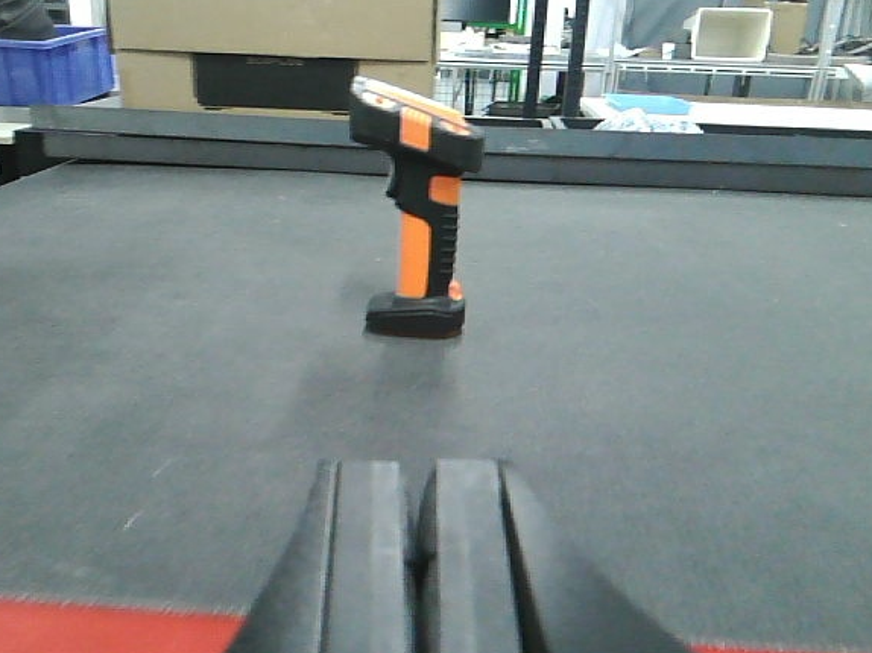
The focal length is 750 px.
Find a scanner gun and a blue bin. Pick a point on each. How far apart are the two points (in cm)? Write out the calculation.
Scanner gun: pixel (417, 208), depth: about 51.6 cm
Blue bin: pixel (20, 61), depth: about 176.8 cm
Offset across the image: about 105.9 cm
Depth offset = 176.8 - 51.6 = 125.2 cm
Distance = sqrt(offset across the image^2 + depth offset^2) = sqrt(105.9^2 + 125.2^2) = 164.0 cm
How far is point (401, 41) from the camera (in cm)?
100.6
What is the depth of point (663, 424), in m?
0.46
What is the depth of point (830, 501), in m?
0.39
